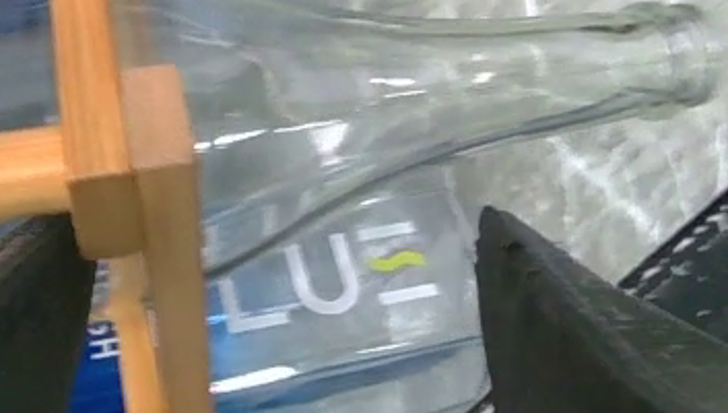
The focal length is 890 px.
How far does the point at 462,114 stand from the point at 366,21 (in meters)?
0.033

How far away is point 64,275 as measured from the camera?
127 millimetres

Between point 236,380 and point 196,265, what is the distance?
0.460 feet

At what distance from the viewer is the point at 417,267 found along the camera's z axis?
11.38 inches

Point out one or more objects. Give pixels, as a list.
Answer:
- clear long-necked wine bottle [419,62]

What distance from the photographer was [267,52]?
0.674ft

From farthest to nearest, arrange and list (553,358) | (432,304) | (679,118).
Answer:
(679,118), (432,304), (553,358)

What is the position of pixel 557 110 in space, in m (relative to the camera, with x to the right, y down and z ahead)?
(0.049, -0.025, 0.226)

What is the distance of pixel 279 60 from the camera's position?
0.677ft

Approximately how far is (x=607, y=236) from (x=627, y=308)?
0.322m

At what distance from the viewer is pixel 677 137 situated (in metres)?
0.419

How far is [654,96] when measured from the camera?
0.771ft

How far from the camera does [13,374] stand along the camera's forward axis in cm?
10.8

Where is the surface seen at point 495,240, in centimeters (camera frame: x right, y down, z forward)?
(1.9, 0.5, 13.4)

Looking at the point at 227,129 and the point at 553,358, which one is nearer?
the point at 553,358

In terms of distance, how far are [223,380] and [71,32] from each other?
0.511 ft

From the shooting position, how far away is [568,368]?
9.7 centimetres

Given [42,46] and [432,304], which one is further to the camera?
[432,304]
